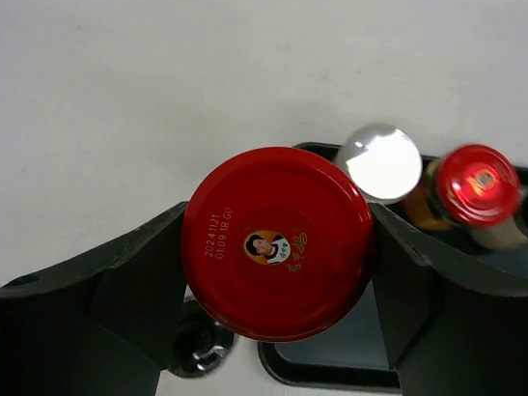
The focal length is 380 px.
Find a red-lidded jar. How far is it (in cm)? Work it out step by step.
Pixel: (278, 248)
Endpoints: (277, 148), (277, 341)
Size in the image = 341 − 148 = 193 px
True size ≈ 6.4 cm
Depth = focal length × true size ÷ size in the image = 380 × 6.4 ÷ 193 = 12.6 cm
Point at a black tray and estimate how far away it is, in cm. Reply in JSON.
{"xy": [345, 357], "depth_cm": 37.9}
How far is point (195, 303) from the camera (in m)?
0.277
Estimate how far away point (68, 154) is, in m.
0.407
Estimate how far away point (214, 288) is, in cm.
12.3
